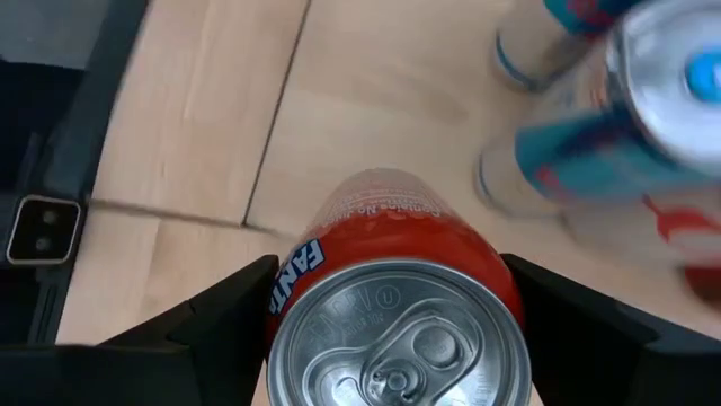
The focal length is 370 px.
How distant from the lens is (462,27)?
24.6 cm

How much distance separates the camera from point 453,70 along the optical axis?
24.5cm

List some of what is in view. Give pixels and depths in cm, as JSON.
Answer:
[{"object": "red soda can", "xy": [393, 254], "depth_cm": 8.2}]

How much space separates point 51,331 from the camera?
25.5 cm

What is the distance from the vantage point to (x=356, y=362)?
0.267 ft

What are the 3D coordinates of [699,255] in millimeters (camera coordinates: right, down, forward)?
(141, 21, 149)

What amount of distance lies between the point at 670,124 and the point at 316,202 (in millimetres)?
183

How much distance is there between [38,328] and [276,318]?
0.275m

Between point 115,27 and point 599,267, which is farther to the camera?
point 115,27

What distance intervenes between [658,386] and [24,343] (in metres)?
0.351

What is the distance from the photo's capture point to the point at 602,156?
0.116 meters

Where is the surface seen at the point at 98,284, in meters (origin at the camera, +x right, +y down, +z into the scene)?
(-0.188, 0.058, 0.261)

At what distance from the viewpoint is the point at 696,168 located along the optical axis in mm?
99

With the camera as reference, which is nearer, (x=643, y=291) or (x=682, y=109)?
(x=682, y=109)

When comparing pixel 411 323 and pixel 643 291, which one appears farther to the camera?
pixel 643 291

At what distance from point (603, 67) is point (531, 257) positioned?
150 mm

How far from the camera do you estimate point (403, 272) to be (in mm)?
81

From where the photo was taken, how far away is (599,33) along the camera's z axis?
175mm
